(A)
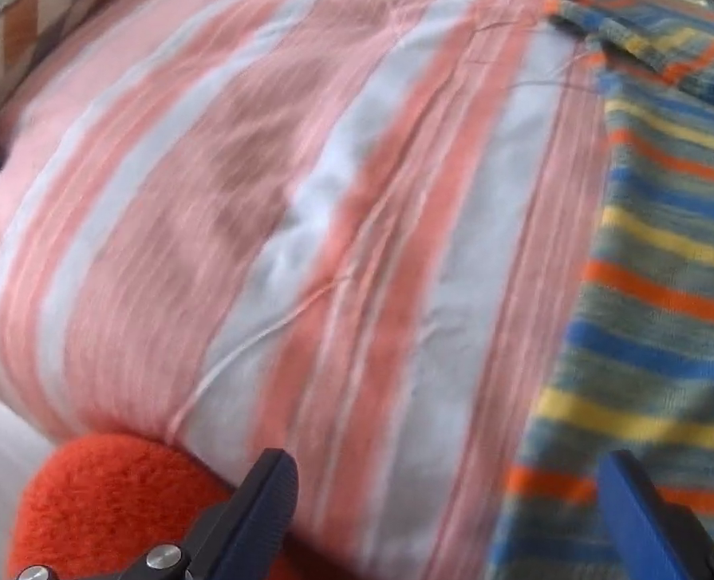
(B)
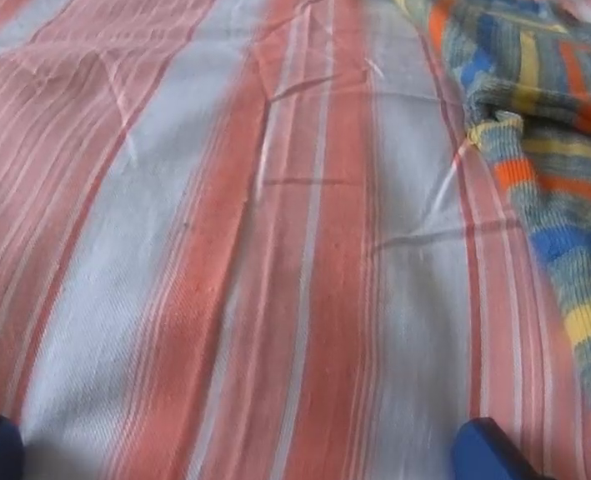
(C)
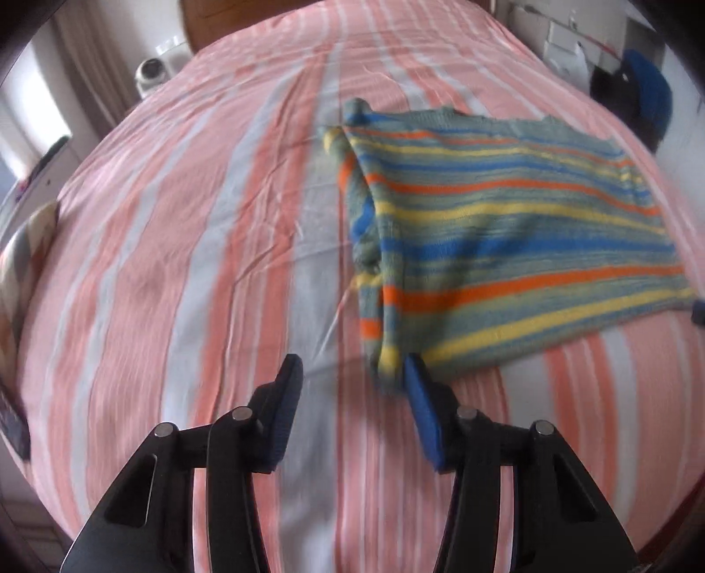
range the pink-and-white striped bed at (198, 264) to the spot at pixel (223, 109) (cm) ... 30.3
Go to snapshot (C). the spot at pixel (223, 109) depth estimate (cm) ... 30.7
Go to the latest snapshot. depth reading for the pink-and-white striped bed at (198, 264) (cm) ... 16.6
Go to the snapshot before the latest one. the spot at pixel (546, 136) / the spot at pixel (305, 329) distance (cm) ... 12.2
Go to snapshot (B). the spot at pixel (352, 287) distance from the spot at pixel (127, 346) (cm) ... 5.2
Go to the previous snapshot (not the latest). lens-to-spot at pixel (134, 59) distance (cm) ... 19.2
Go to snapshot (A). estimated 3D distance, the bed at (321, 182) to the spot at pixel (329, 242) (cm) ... 3.5
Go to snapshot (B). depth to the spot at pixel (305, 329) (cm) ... 10.8
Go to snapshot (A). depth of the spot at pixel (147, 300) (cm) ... 20.5
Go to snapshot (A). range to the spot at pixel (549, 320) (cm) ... 17.3
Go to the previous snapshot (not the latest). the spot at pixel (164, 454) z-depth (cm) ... 8.6
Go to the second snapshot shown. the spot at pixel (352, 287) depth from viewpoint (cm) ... 11.7
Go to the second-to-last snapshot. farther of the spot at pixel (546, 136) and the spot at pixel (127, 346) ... spot at pixel (546, 136)
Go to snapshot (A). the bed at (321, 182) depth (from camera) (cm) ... 22.4
